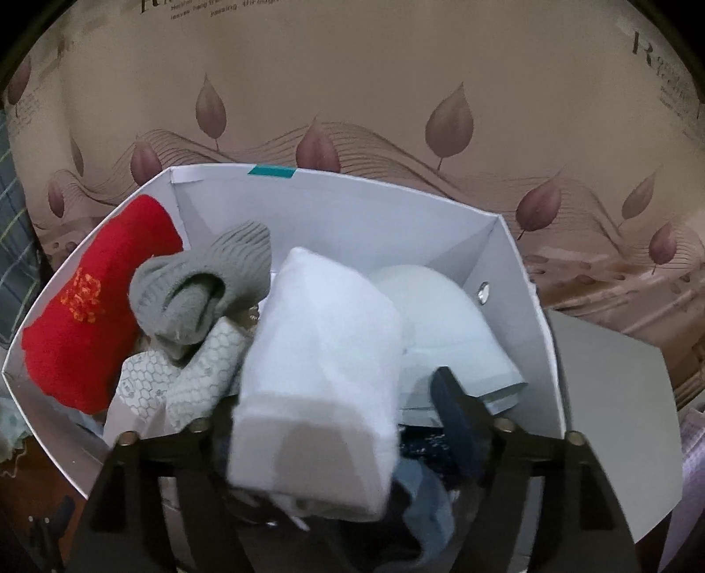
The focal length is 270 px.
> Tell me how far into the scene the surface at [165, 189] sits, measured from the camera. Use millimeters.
About 191 millimeters.
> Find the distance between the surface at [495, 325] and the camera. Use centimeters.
About 17.0 centimeters.
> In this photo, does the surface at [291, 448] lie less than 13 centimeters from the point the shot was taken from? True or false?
True.
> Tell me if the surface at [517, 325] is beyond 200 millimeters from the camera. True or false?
False.
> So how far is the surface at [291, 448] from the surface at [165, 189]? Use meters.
About 0.242 meters.
